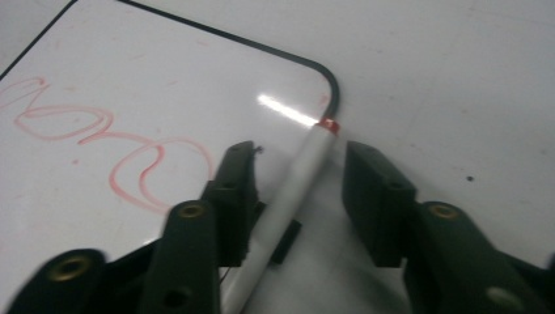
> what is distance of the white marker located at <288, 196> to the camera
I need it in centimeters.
about 10.7 centimeters
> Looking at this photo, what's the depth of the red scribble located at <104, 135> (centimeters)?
about 14.6 centimeters
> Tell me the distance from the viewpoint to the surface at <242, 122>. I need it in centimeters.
about 12.9 centimeters
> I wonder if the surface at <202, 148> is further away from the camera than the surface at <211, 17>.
no
